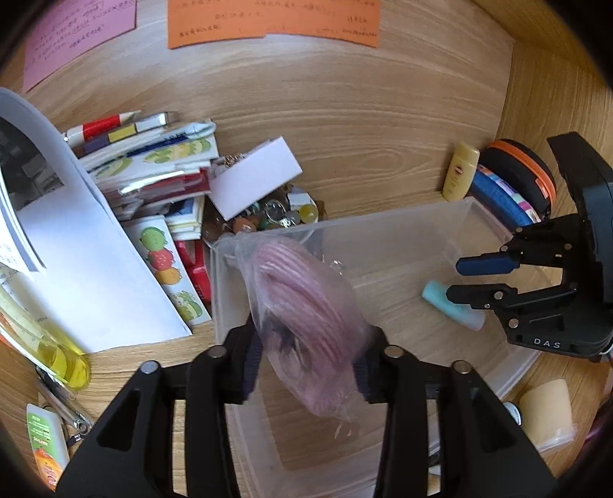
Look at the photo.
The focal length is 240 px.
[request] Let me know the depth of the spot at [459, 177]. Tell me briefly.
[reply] Its depth is about 300 mm.
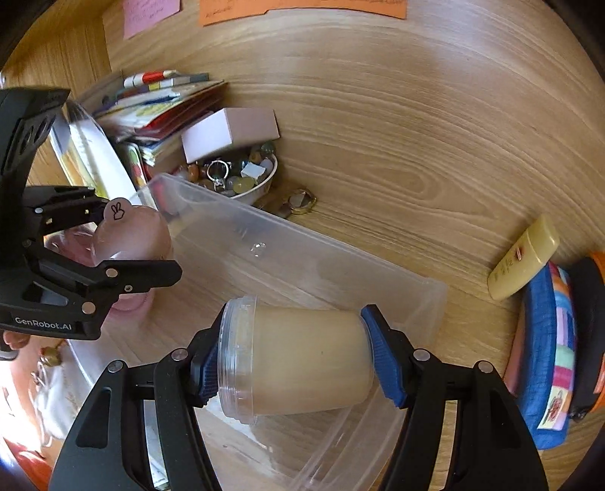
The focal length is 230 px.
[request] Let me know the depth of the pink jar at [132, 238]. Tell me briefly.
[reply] Its depth is about 116 mm.
